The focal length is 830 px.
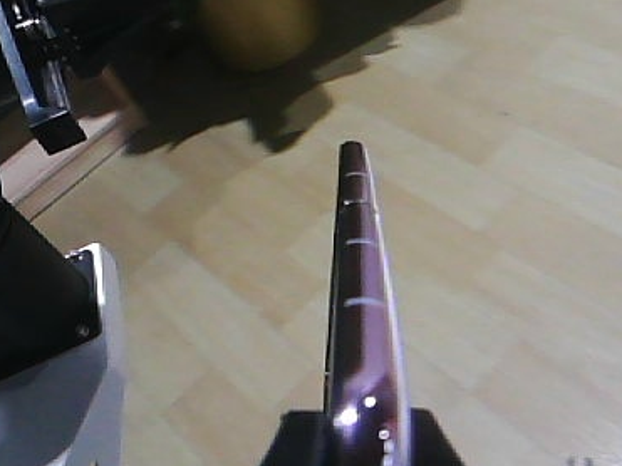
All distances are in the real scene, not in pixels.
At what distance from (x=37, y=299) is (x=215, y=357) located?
1037mm

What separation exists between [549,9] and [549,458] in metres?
1.04

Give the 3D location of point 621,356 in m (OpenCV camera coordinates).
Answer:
(0.479, 0.191, 1.251)

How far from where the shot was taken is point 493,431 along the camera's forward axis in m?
1.25

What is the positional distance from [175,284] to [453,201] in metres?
0.58

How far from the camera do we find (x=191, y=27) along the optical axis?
2.01 metres

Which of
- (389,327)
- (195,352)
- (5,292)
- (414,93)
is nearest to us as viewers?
(389,327)

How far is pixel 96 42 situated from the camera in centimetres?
44.0

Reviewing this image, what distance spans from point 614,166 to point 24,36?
127.2 cm

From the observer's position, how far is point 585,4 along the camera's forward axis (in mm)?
1778

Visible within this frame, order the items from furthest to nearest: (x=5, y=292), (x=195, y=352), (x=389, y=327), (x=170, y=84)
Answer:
1. (x=170, y=84)
2. (x=195, y=352)
3. (x=5, y=292)
4. (x=389, y=327)

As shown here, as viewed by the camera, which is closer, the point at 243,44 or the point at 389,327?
the point at 389,327

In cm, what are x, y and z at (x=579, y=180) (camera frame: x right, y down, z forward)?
(48.8, -9.6, 148.8)

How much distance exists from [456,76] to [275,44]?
0.44 m

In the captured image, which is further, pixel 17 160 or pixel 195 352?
pixel 17 160

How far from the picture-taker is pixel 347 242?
15.9 cm

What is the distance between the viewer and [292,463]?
0.10m

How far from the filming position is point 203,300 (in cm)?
162.4

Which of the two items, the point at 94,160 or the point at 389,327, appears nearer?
the point at 389,327

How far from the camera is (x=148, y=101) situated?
2100 mm

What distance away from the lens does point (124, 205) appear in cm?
188.2

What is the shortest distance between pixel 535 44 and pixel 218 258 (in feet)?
2.64

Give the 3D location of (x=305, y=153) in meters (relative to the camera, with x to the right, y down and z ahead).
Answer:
(-0.010, -0.171, 1.787)
